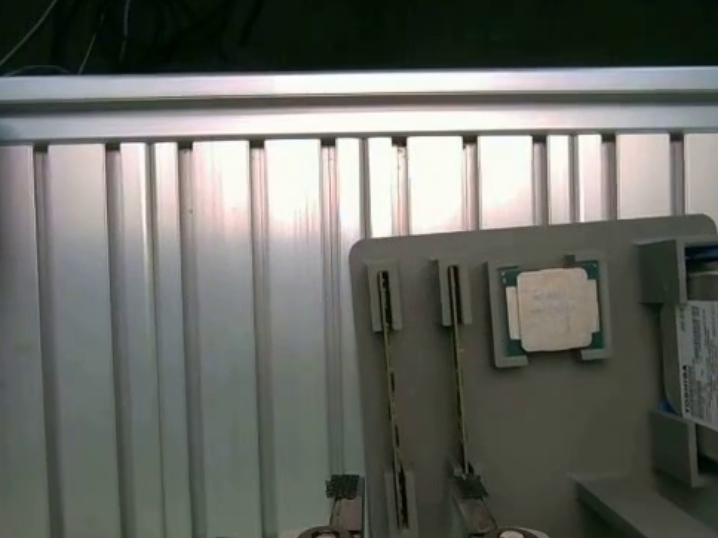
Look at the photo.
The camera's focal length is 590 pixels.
Report the depth value at the spot at (x=386, y=446).
A) 19.6 cm B) 31.5 cm
Answer: B
distance camera the spot at (x=201, y=282)
A) 22.6 cm B) 32.8 cm
Answer: B
So how far away from us is the spot at (x=294, y=177) in this picture?
A) 19.1 cm B) 57.8 cm C) 100.5 cm D) 33.2 cm
Answer: D
I want to know how far the spot at (x=589, y=48) is from the camera.
A) 309.2 cm B) 189.6 cm C) 116.3 cm
Answer: C
I want to know how far the spot at (x=203, y=174) is from the camera.
A) 20.6 cm B) 33.1 cm
Answer: B
